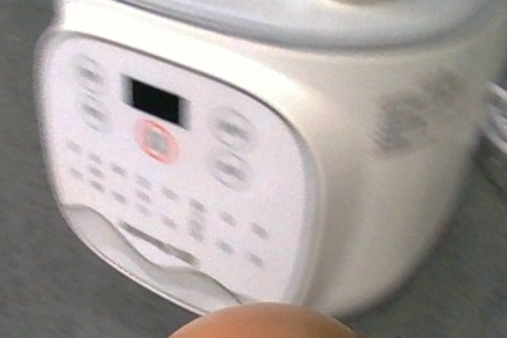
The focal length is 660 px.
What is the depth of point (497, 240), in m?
0.417
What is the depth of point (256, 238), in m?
0.279
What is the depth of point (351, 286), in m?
0.288
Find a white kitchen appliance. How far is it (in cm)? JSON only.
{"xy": [276, 40], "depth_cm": 24.5}
